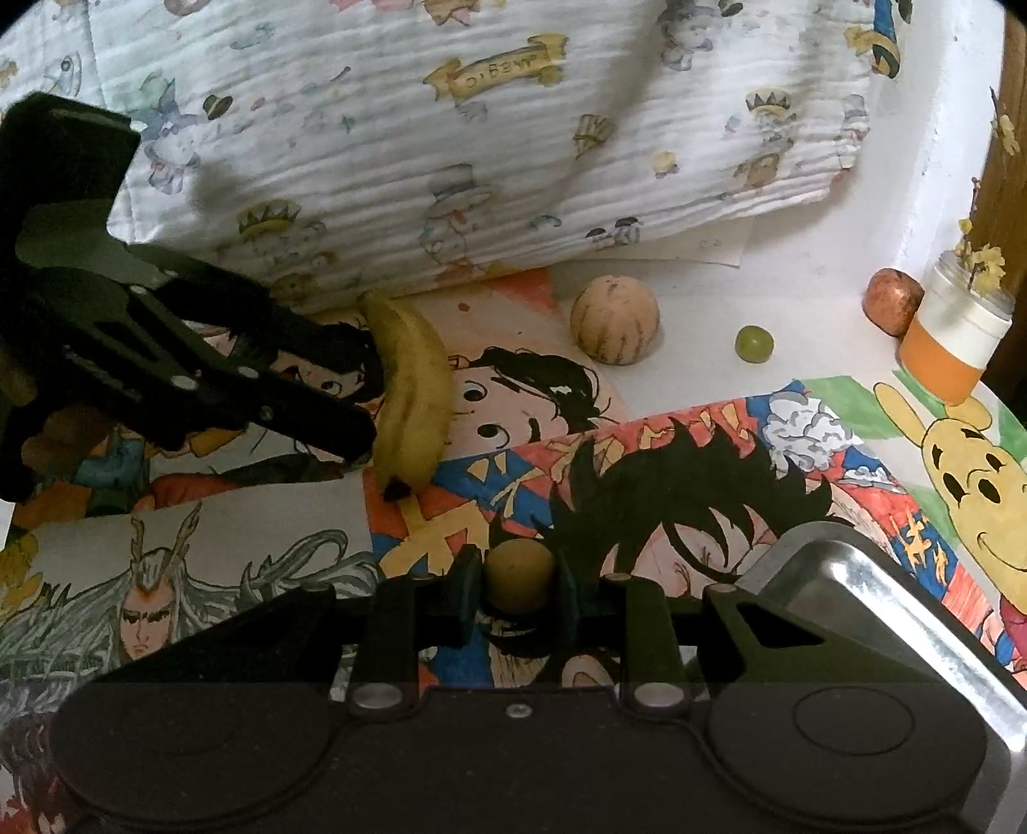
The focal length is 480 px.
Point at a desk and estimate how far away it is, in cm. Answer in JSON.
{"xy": [802, 334], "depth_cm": 31.8}
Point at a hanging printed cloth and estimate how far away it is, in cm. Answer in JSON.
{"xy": [450, 148], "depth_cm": 21.1}
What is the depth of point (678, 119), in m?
0.228
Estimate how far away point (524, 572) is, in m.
0.139
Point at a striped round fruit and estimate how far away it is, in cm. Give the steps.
Location: (615, 319)
Opposite edges: (569, 320), (660, 320)
Size in the image = 660 - 569 = 91 px
Real size ≈ 5.2 cm
Depth = focal length · real size / size in the image = 480 · 5.2 / 91 = 27.4 cm
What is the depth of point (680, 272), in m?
0.332
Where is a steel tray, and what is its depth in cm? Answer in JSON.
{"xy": [854, 578], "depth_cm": 16.8}
